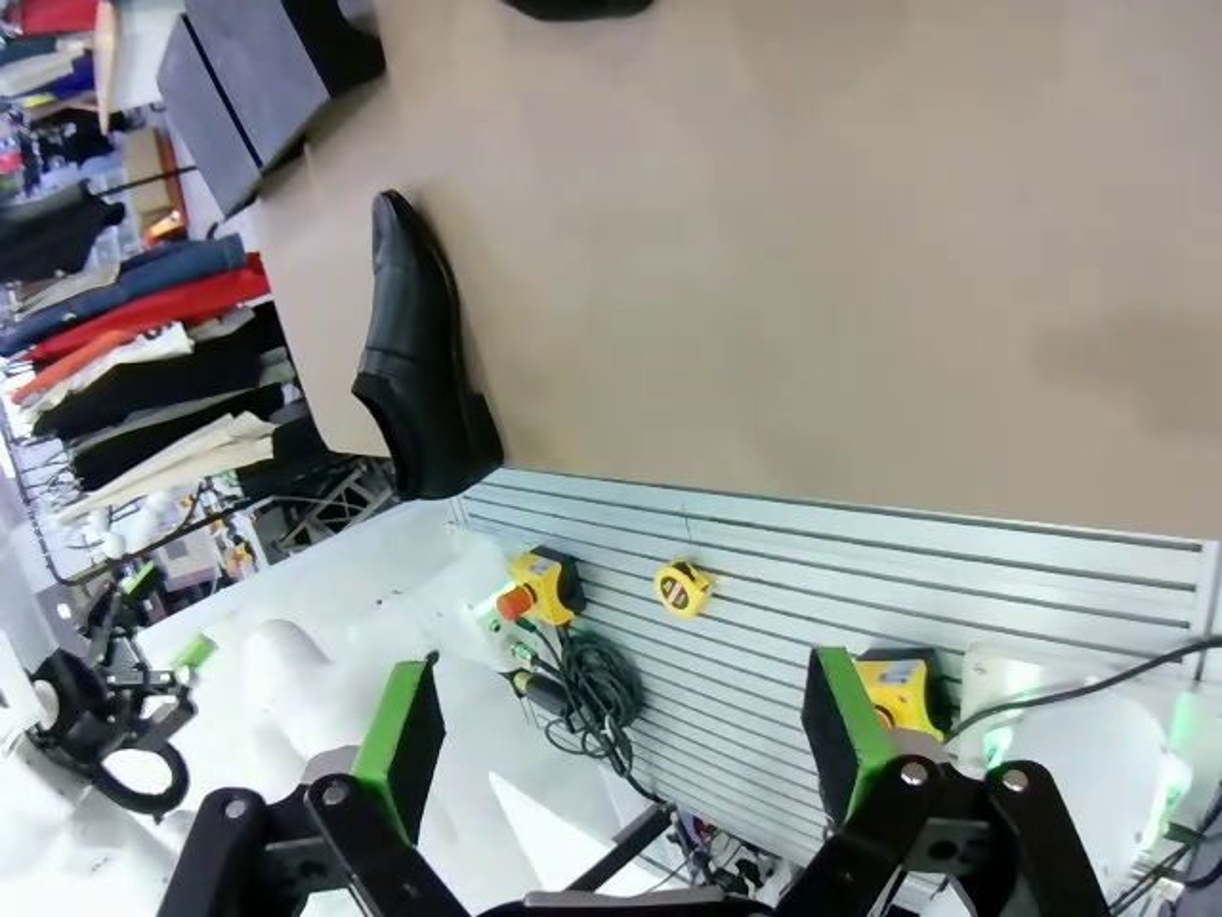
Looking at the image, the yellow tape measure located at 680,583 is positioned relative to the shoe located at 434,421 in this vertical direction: down.
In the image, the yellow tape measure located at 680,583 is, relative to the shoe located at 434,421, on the right.
